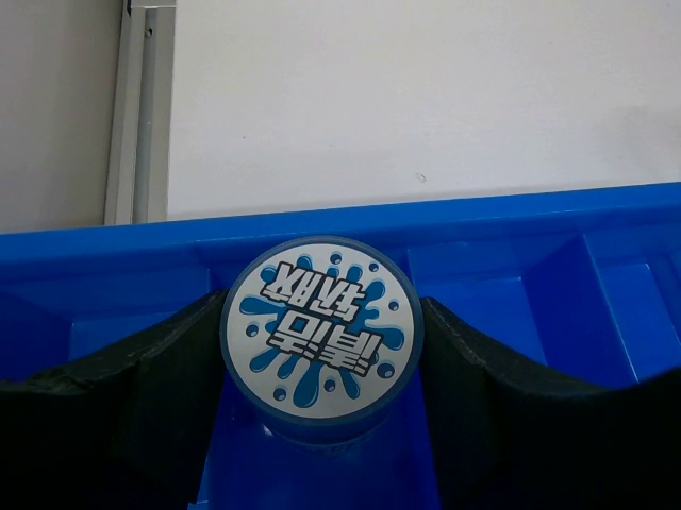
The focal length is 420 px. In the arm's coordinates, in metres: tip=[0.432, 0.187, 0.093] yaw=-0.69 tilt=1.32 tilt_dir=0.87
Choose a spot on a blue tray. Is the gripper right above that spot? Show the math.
Blue tray: pixel (568, 275)
Where the gripper would land: (323, 305)
Gap right in the picture: about 0.118 m
Gap up in the picture: about 0.030 m
Picture right, in the arm's axes = (cos(yaw), sin(yaw)) = (cos(-0.69), sin(-0.69)) = (0.771, -0.637)
Picture up, in the arm's axes = (-sin(yaw), cos(yaw)) = (0.637, 0.771)
Move = gap right * picture right + gap up * picture up = 0.118 * (0.771, -0.637) + 0.030 * (0.637, 0.771) = (0.110, -0.052) m
Goal = tip + move = (0.432, 0.187) + (0.110, -0.052) = (0.542, 0.135) m
Length of the move = sqrt(0.110^2 + (-0.052)^2) = 0.122 m
Lined up (within 0.02 m)? 0.122 >= 0.02, so no
